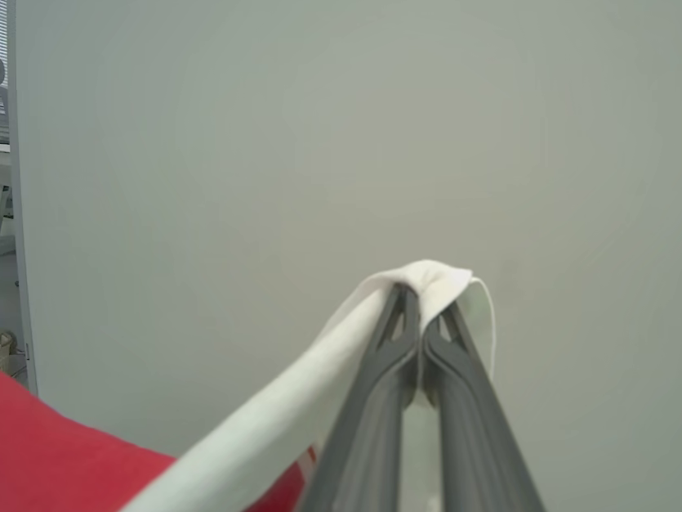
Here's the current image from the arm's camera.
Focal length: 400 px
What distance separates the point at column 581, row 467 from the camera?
approximately 39.5 cm
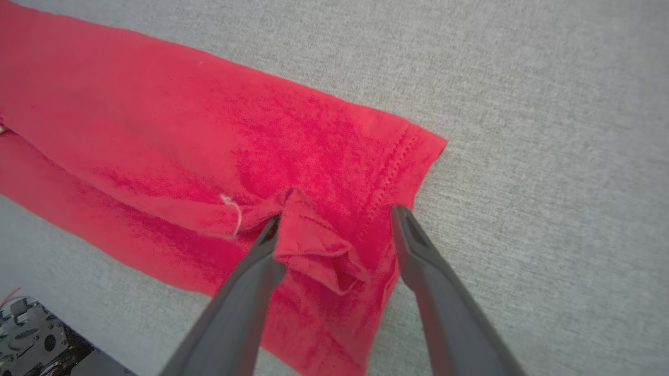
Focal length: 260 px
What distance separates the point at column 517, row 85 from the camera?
approximately 12.6 cm
